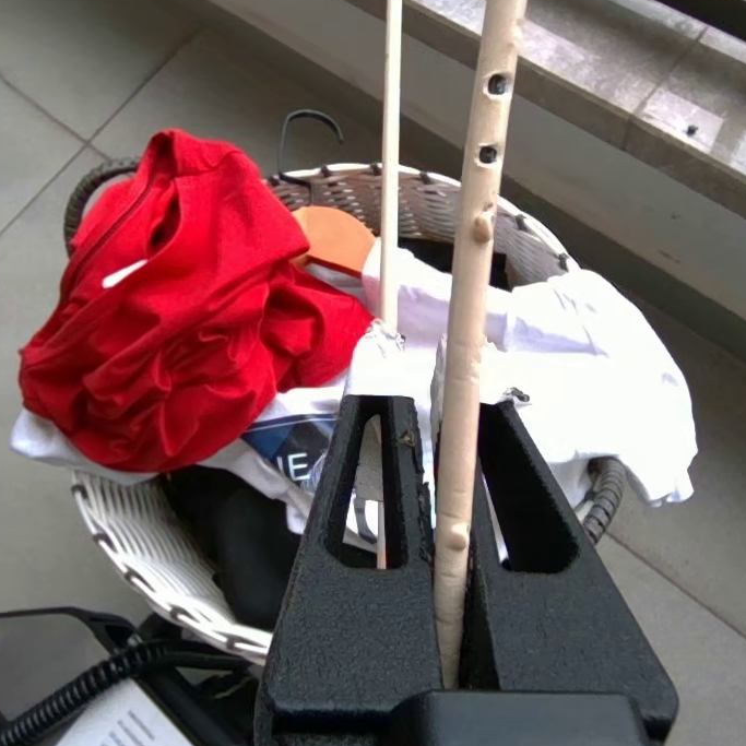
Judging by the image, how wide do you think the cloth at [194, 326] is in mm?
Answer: 206 mm
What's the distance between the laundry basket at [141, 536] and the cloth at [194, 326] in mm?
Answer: 186 mm
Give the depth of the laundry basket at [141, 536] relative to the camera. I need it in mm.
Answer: 505 mm
